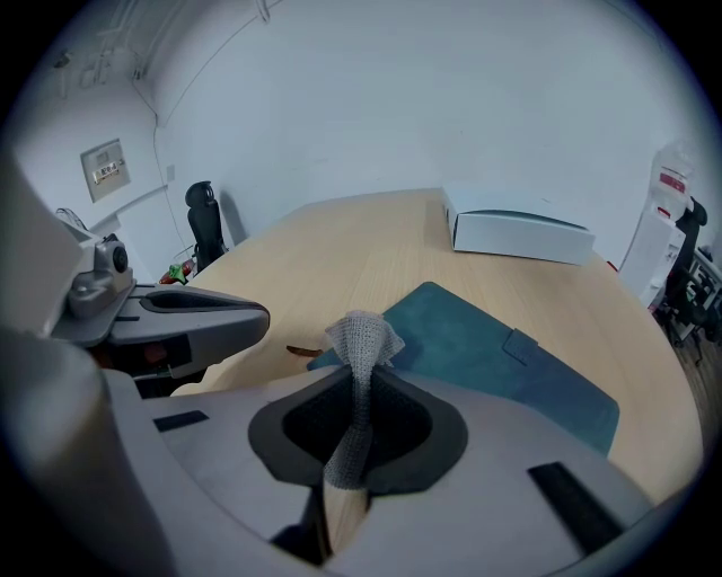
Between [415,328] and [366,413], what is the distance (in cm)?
7.6

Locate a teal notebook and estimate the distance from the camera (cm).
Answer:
(498, 349), 10.3 cm

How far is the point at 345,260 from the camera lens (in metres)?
0.292

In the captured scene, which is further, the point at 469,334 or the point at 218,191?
the point at 218,191

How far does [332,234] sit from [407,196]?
39.3cm

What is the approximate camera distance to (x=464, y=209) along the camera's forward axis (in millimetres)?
215

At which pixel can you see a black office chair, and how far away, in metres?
(207, 219), 1.021 metres

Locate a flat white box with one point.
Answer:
(522,234)

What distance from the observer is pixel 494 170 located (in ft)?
1.950

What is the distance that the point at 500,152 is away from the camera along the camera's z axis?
537 millimetres

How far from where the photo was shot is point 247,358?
0.160 meters

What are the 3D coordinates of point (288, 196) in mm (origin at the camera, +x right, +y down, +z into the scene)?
(-490, -558, 1014)

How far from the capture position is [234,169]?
3.262 feet

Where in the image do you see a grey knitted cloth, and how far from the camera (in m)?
(359, 382), 0.095 m

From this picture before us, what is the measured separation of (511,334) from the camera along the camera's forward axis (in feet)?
0.353

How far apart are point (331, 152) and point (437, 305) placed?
965mm

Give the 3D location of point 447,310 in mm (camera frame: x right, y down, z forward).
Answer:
(76, 26, 143)

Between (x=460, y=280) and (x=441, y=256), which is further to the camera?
(x=441, y=256)

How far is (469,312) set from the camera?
135 mm

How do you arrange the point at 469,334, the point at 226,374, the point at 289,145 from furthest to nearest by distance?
1. the point at 289,145
2. the point at 226,374
3. the point at 469,334

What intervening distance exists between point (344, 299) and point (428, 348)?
120 mm
